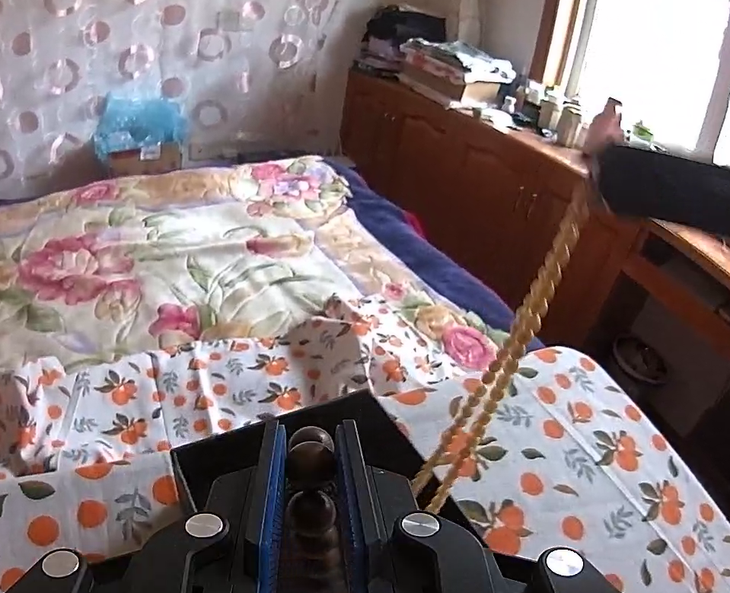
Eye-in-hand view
Locate the orange-print cloth and estimate the distance from the camera (inches). If something is missing from the image, reply "none". 579,441, 14.3 inches
